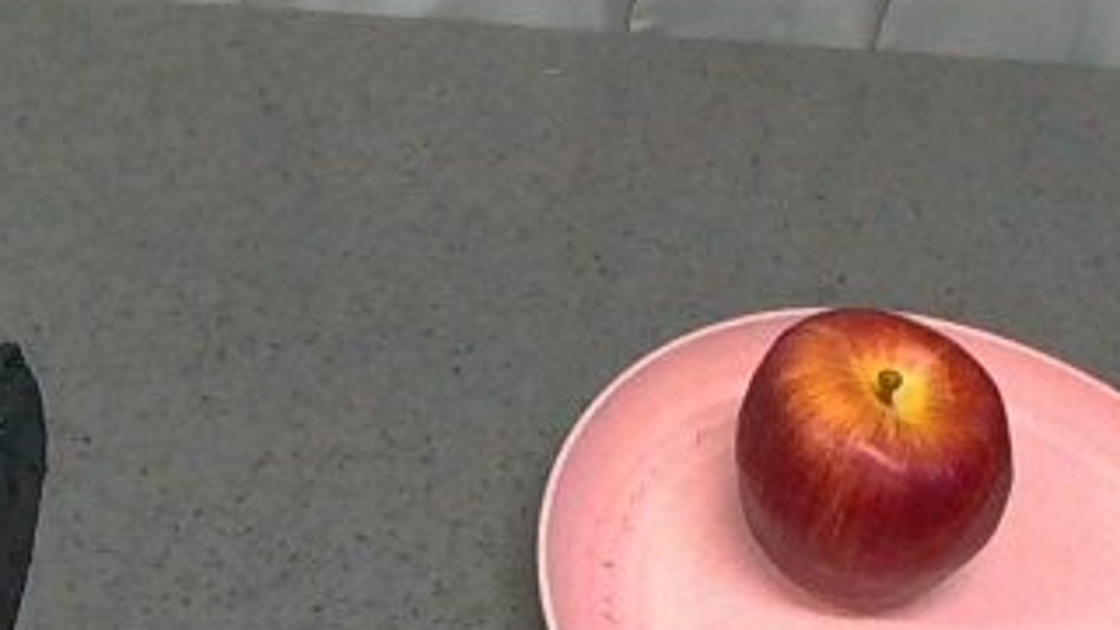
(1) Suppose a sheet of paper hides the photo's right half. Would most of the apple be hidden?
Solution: yes
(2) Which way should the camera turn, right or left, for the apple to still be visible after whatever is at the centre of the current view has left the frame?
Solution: right
